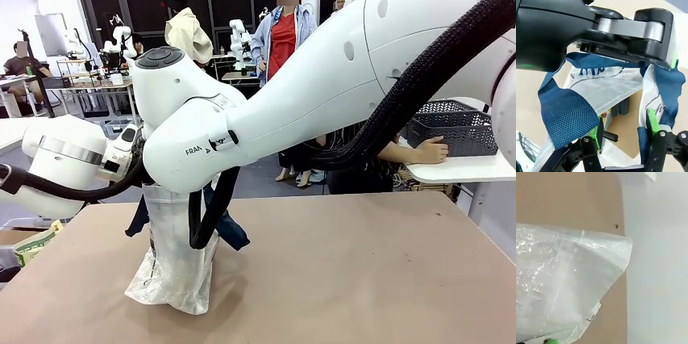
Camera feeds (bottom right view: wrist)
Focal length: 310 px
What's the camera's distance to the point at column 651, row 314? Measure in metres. 1.48 m
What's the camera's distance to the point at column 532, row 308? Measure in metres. 0.12 m
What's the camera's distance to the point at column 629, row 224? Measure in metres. 1.52 m
